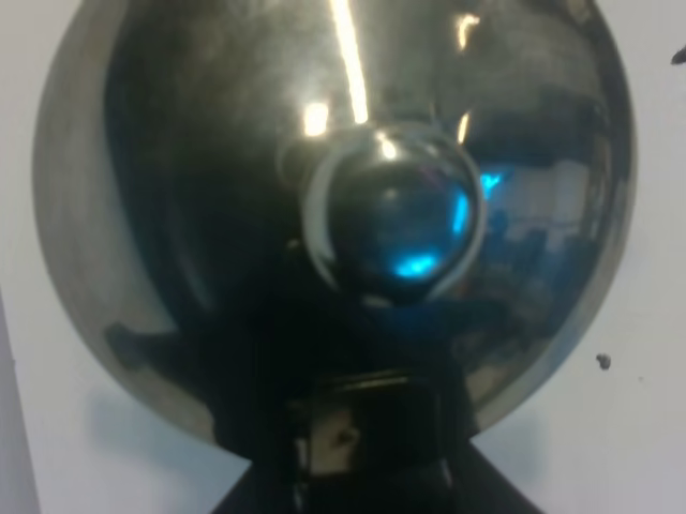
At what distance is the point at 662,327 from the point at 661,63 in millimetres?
96

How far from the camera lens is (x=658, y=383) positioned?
245 mm

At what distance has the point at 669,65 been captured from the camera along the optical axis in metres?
0.24

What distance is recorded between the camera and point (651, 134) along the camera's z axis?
24.1 cm

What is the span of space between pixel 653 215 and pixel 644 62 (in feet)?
0.18

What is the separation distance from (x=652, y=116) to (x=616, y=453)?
5.05 inches

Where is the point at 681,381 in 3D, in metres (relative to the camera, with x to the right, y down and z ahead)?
(0.125, 0.047, 0.242)

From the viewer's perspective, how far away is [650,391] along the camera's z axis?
246 millimetres

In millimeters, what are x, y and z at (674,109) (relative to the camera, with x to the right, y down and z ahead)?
(121, -52, 238)

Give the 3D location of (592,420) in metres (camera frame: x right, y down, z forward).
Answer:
(0.097, 0.065, 0.255)

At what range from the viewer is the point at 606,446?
0.836ft

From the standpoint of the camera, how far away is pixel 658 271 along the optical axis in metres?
0.24

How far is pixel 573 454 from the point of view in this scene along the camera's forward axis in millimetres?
260

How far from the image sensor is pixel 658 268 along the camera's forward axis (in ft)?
0.80

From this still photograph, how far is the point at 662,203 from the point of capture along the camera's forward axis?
0.792 feet
